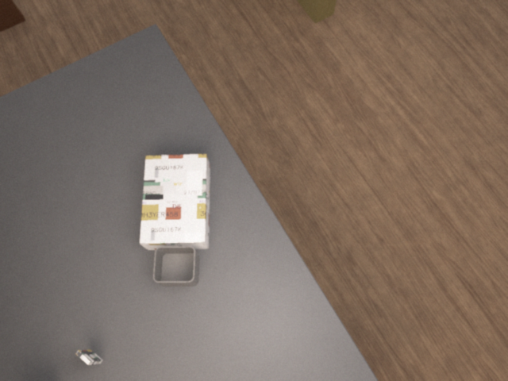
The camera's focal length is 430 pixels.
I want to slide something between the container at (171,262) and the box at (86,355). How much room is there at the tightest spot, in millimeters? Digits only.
197
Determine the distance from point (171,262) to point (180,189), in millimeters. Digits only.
171
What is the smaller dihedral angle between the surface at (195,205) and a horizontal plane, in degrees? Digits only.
0
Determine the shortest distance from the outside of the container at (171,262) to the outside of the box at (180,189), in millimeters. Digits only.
7
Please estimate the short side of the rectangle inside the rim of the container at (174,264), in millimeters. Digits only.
73
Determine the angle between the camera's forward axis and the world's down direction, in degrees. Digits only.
20
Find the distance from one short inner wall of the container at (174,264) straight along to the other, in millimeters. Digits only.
83
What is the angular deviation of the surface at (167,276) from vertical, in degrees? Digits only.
90
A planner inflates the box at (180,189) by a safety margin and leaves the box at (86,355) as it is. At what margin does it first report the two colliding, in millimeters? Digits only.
242
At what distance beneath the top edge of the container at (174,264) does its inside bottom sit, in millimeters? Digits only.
66
